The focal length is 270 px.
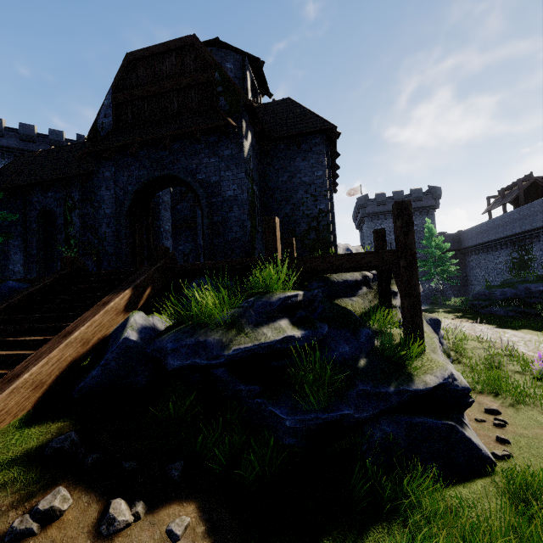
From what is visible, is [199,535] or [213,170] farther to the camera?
[213,170]

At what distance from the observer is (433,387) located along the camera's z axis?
187 inches

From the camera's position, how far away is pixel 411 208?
5.86m

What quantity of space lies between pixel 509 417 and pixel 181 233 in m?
18.8

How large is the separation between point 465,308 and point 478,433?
2578cm

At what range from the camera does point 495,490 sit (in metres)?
4.01

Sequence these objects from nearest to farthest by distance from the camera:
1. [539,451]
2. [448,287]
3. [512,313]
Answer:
[539,451] → [512,313] → [448,287]

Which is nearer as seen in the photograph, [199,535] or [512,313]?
[199,535]

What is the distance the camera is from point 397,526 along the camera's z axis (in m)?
3.46

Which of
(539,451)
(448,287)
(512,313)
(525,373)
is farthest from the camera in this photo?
(448,287)

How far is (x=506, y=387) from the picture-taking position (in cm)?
711

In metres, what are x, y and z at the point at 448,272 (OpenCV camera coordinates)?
(20.89, 0.15, 32.06)

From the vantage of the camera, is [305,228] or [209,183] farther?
[305,228]

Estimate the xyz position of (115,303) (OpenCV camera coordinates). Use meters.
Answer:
(-3.08, 0.63, 5.37)

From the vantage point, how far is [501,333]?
615 inches

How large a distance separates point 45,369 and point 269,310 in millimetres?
3454

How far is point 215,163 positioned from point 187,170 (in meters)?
1.13

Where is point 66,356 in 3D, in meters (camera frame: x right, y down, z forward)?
(-3.25, 1.35, 4.31)

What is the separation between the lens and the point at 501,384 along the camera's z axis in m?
7.90

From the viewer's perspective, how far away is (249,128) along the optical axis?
10391 millimetres

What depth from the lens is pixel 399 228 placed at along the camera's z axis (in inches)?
232

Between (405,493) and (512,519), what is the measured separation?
120 cm

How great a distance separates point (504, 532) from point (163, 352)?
5.00 metres
